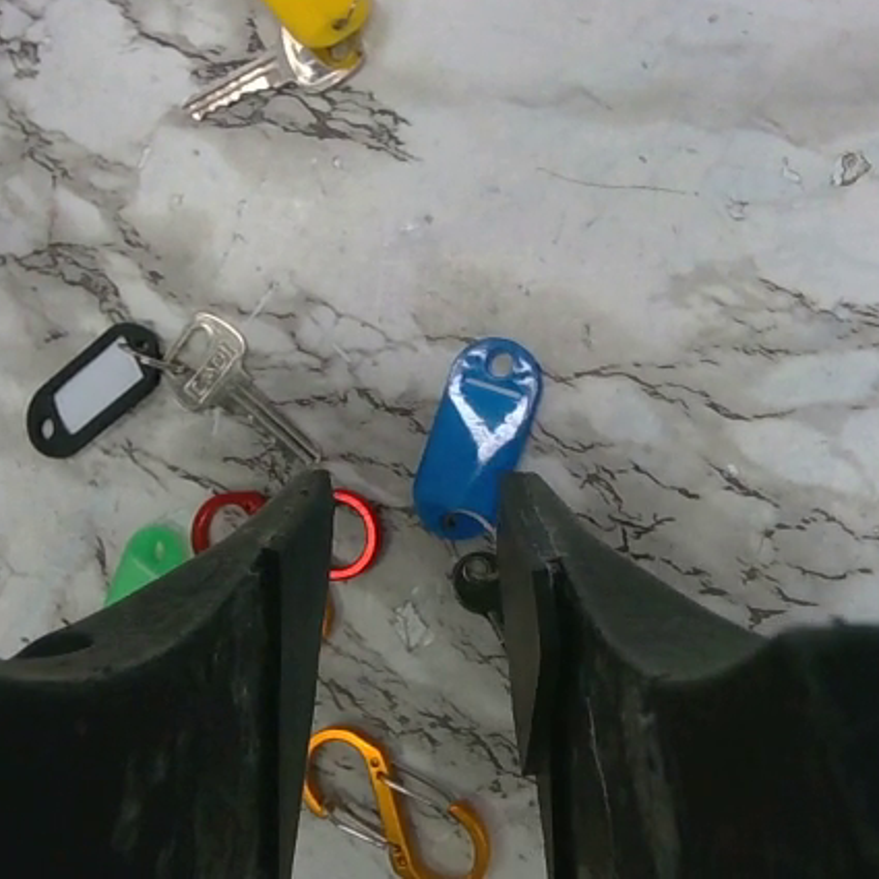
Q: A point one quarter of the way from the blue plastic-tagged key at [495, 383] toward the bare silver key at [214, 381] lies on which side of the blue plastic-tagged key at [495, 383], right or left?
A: left
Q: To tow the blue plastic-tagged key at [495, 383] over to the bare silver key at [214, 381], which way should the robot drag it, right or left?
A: left
